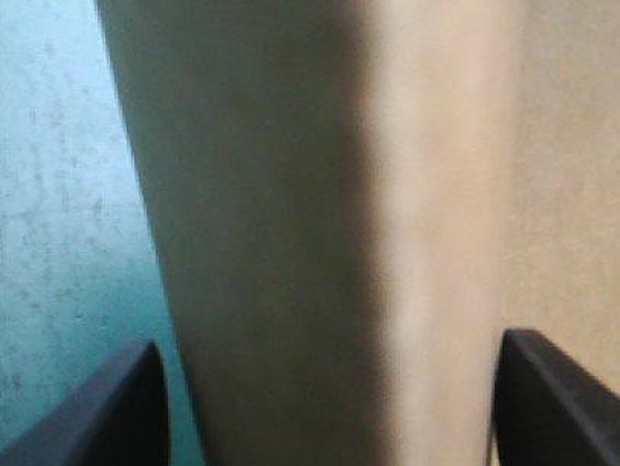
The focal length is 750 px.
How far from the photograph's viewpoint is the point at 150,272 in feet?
1.05

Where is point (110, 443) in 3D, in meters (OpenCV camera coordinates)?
(-0.024, 0.025, 0.094)

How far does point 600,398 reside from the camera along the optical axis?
0.09m

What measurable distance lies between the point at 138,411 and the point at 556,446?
54mm

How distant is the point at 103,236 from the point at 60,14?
102 millimetres

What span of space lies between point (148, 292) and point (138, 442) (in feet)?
0.72

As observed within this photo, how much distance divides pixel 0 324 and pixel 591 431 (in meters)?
0.26

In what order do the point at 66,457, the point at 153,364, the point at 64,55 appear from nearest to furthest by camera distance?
the point at 66,457
the point at 153,364
the point at 64,55

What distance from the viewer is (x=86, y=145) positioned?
325 millimetres

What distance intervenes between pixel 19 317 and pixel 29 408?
3.5 cm

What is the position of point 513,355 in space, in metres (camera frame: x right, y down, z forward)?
(0.029, 0.017, 0.108)

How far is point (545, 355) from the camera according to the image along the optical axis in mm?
106

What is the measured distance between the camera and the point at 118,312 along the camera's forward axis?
1.028ft

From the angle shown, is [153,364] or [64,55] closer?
[153,364]

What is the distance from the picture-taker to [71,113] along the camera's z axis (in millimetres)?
326

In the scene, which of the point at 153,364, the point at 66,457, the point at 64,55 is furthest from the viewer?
the point at 64,55

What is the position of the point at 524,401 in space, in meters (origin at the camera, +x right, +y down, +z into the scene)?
(0.029, 0.023, 0.104)

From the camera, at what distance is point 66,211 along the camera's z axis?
0.32m

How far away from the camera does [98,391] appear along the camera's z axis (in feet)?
0.33

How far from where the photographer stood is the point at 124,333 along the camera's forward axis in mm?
312

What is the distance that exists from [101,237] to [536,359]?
24.5cm

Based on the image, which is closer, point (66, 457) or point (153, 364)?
point (66, 457)
